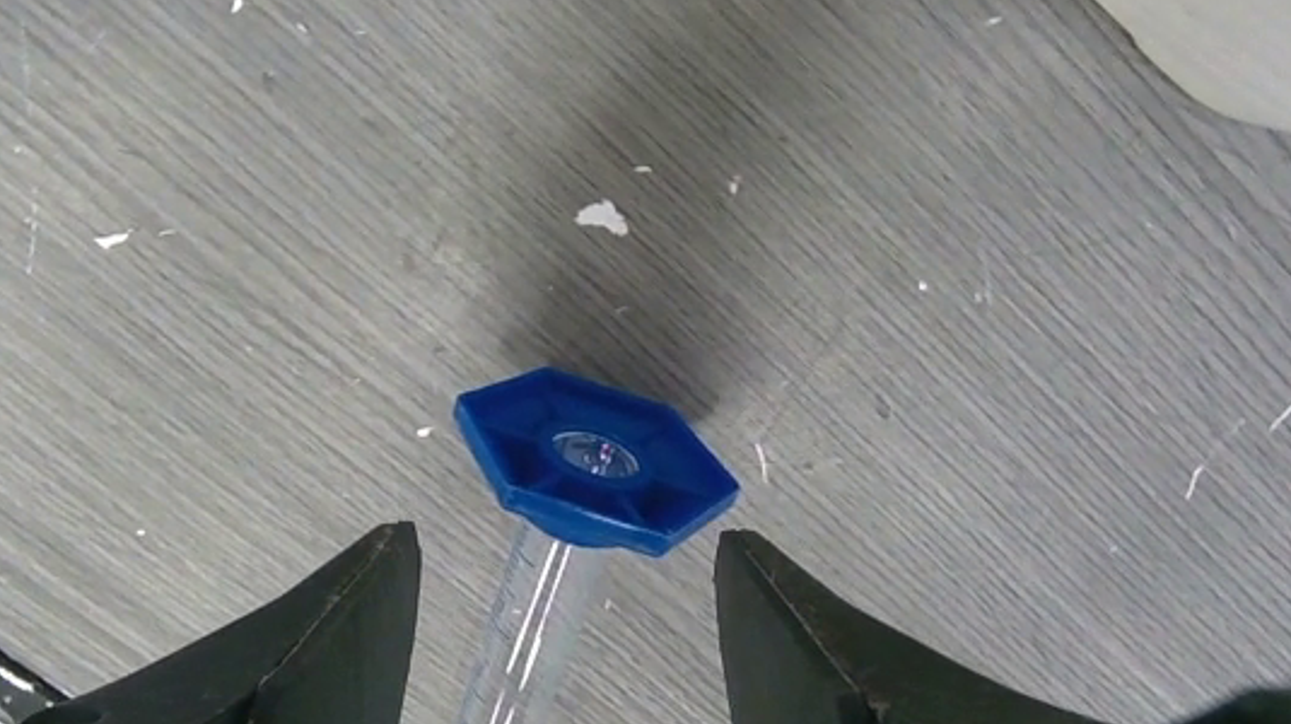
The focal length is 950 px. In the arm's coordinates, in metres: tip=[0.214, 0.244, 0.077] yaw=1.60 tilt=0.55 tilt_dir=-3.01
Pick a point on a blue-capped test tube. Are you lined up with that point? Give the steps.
Blue-capped test tube: pixel (599, 462)
Spot straight below the gripper: (574, 493)
Error right in the image ≈ 0.004 m
Error up in the image ≈ 0.001 m
Image right, in the arm's axes = (cos(yaw), sin(yaw)) = (cos(1.60), sin(1.60)) = (-0.029, 1.000)
Image up, in the arm's axes = (-sin(yaw), cos(yaw)) = (-1.000, -0.029)
Move = error right × image right + error up × image up = 0.004 × (-0.029, 1.000) + 0.001 × (-1.000, -0.029) = (-0.001, 0.004) m
Goal = tip + move = (0.214, 0.244) + (-0.001, 0.004) = (0.213, 0.248) m
Distance to move = √((-0.001)² + 0.004²) = 0.004 m
Lined up (within 0.02 m)? 0.004 < 0.02, so yes
